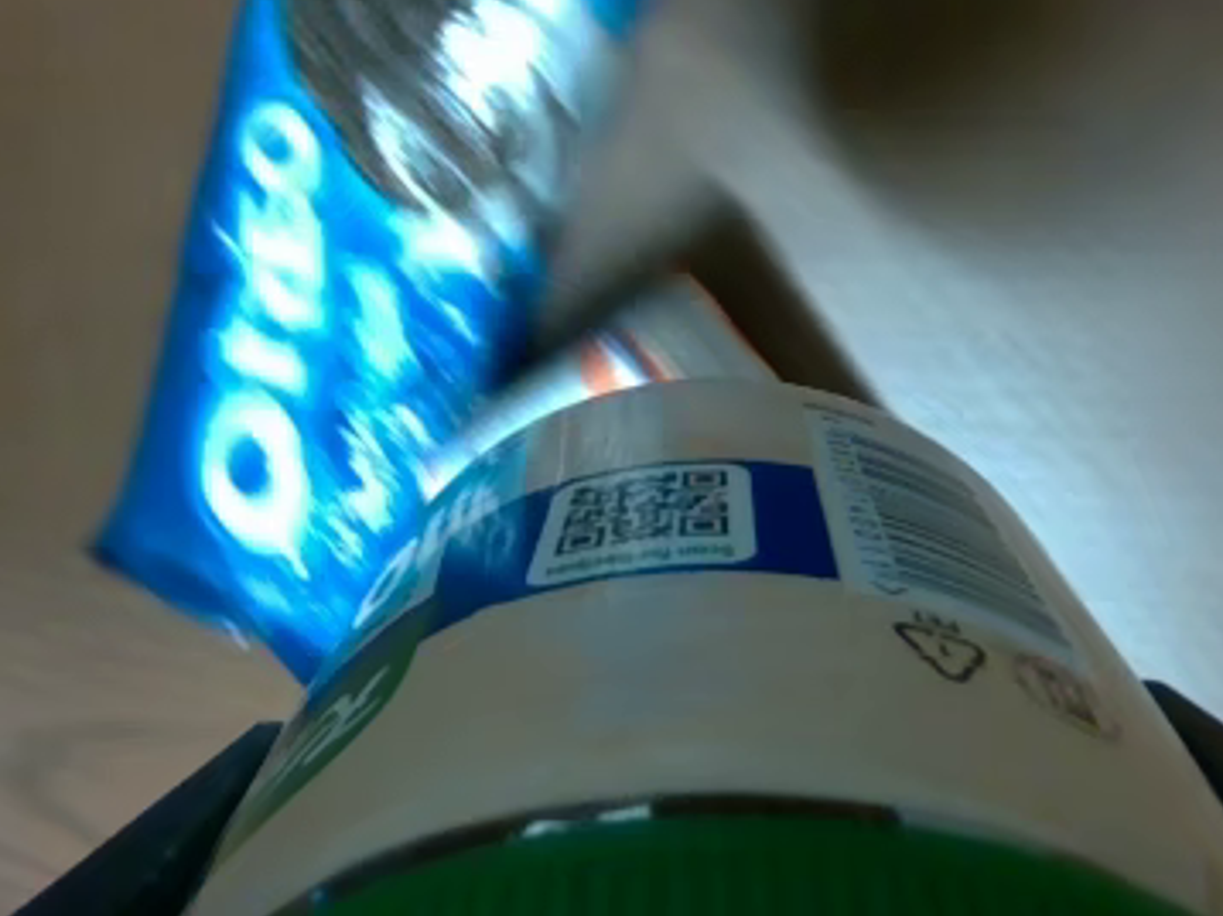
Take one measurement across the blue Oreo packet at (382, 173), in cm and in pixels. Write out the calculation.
Real span ≈ 5.5 cm
Edge pixels: (219, 106), (544, 240)
Span in the image = √((544 − 219)² + (240 − 106)²) = 352 px
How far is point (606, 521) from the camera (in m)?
0.07
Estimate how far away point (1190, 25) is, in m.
0.14
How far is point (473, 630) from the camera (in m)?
0.07
